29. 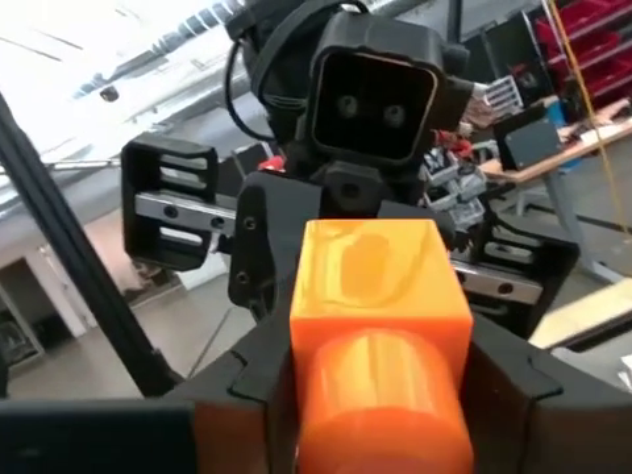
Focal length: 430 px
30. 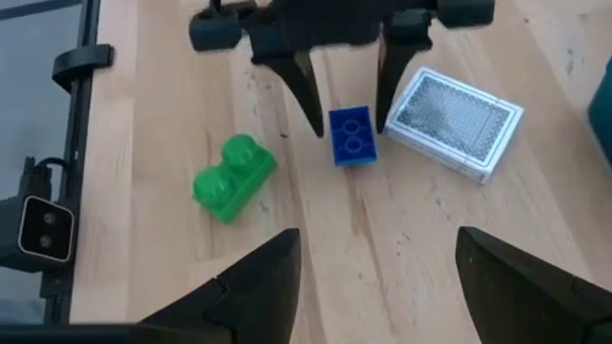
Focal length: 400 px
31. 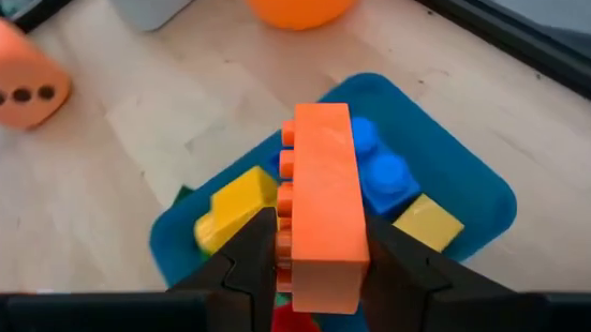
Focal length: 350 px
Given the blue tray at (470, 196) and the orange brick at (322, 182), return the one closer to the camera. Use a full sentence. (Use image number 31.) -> Between the orange brick at (322, 182) and the blue tray at (470, 196), the nearer to the camera turns out to be the orange brick.
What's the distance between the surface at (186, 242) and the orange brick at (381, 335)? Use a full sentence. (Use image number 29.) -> Going straight from the surface at (186, 242) to the orange brick at (381, 335) covers 5.3 inches.
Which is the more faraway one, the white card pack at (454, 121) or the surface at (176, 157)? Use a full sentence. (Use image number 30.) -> Comparing the surface at (176, 157) and the white card pack at (454, 121), the more distant object is the surface at (176, 157).
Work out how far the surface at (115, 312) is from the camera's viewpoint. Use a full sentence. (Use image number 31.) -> The depth of the surface at (115, 312) is 1.3 inches.
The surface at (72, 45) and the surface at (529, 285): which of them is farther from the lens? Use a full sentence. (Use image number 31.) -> Between the surface at (72, 45) and the surface at (529, 285), the object deeper in the scene is the surface at (72, 45).
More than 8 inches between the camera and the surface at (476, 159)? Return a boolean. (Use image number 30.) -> true
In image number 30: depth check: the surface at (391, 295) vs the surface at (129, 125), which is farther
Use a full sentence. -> Between the surface at (391, 295) and the surface at (129, 125), the one lying at greater depth is the surface at (129, 125).
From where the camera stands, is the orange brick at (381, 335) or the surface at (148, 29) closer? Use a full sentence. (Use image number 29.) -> Weighing the orange brick at (381, 335) against the surface at (148, 29) for camera distance, the nearer is the orange brick at (381, 335).
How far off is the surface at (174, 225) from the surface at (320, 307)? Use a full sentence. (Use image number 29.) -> The direct distance between the surface at (320, 307) and the surface at (174, 225) works out to 5.0 inches.
